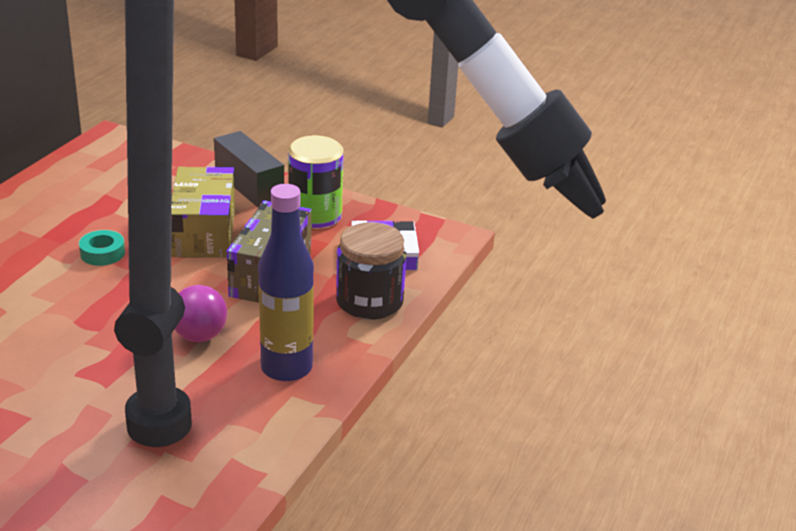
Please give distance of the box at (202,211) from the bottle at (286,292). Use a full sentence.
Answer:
The actual distance between the box at (202,211) and the bottle at (286,292) is close to 0.29 meters.
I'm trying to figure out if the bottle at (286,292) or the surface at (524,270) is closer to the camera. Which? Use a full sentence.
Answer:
Of the bottle at (286,292) and the surface at (524,270), nearest the camera position is the bottle at (286,292).
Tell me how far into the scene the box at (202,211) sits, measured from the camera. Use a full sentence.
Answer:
The box at (202,211) lies at roughly 1.48 meters from the camera.
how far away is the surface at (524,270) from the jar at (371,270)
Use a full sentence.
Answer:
The jar at (371,270) and the surface at (524,270) are 1.32 meters apart.
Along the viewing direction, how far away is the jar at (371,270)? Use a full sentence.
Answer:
In this image, the depth of the jar at (371,270) is roughly 1.37 meters.
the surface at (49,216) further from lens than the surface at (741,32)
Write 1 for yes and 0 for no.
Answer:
0
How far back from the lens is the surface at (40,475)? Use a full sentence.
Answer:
Looking through the camera, the surface at (40,475) is about 1.16 meters away.
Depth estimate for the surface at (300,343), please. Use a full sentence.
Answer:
The surface at (300,343) appears at a camera distance of 1.28 meters.
